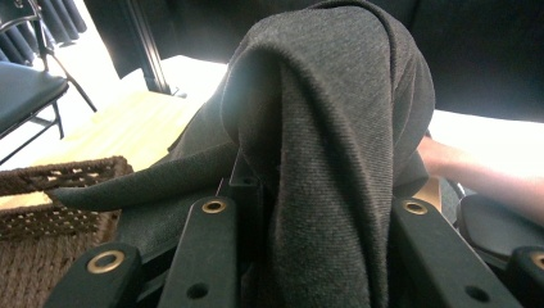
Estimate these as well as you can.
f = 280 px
the point at (479, 243) distance from lens: 12.6 inches
range the point at (479, 243) to the point at (298, 159): 14.4 inches
range to the point at (108, 95): 59.4 inches
true distance the point at (108, 95) to the point at (214, 205): 67.3 inches
the point at (214, 205) depth from viewpoint: 3.1 inches
the point at (213, 42) z-depth: 54.2 inches
